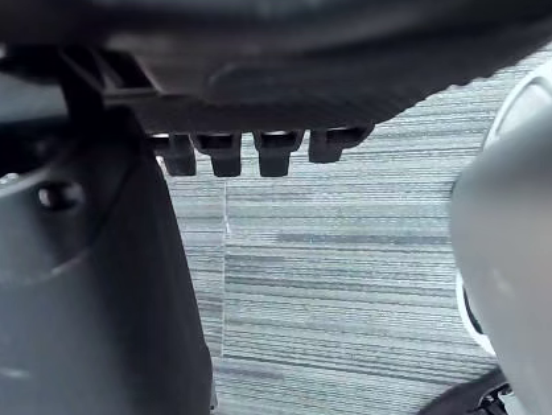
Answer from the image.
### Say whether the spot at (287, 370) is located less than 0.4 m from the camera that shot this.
no

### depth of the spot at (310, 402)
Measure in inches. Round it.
23 in

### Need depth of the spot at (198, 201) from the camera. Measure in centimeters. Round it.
63 cm

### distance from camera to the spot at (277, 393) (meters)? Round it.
0.60 m

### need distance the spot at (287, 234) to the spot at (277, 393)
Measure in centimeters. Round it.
24 cm

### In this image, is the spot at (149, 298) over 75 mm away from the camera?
no

